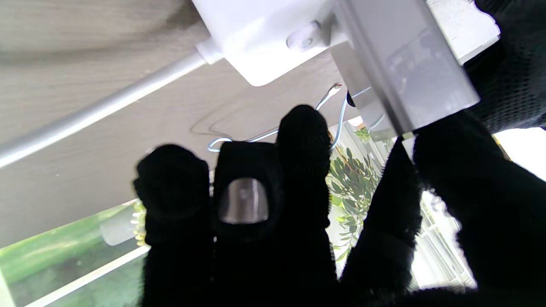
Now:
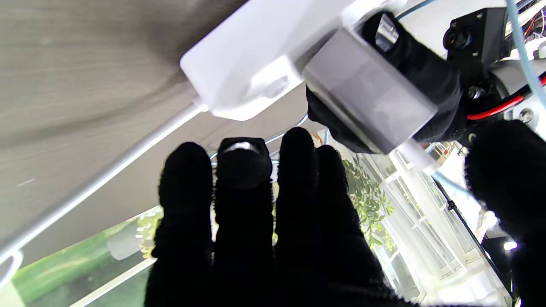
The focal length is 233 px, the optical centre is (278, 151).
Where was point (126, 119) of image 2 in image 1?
[105, 65]
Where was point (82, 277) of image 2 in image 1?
[70, 260]
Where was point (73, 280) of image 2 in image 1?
[61, 263]
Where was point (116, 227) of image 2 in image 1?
[111, 210]
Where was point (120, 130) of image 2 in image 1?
[99, 82]
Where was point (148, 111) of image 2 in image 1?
[135, 58]
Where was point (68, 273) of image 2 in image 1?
[56, 255]
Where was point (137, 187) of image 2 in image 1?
[130, 166]
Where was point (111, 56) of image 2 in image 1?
out of view
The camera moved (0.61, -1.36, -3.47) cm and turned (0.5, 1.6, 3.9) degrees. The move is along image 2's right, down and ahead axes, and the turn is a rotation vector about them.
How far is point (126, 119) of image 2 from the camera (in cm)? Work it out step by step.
In image 1: (105, 65)
Lens distortion: small
Corrected for the turn = (105, 65) rotated by (-0.5, -1.6, -3.9) degrees = (90, 78)
Disparity in y = 78 - 119 = -41 px
Pixels from centre = 78 - 151 = -73 px
Depth = (focal length · move down - pixels from centre · move ahead) / disparity = (233 · (-1.36) - (-73) · (-3.47)) / (-41) = (-316.88 - 253.31) / (-41) = -570.19 / (-41) = 13.9 cm
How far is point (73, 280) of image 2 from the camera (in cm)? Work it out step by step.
In image 1: (61, 263)
Lens distortion: small
Corrected for the turn = (61, 263) rotated by (-0.5, -1.6, -3.9) degrees = (56, 284)
Disparity in x = 56 - 73 = -17 px
Pixels from centre = 56 - 278 = -222 px
Depth = (focal length · move right - pixels from centre · move ahead) / disparity = (233 · 0.61 - (-222) · (-3.47)) / (-17) = (142.13 - 770.34) / (-17) = -628.21 / (-17) = 37.0 cm
